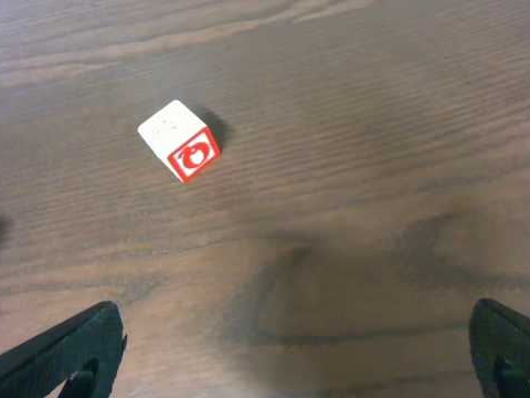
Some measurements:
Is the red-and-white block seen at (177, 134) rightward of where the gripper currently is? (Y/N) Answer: N.
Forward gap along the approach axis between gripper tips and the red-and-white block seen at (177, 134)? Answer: 12.4 cm.
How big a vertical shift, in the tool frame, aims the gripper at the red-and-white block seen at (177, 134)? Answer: Up: 2.0 cm.
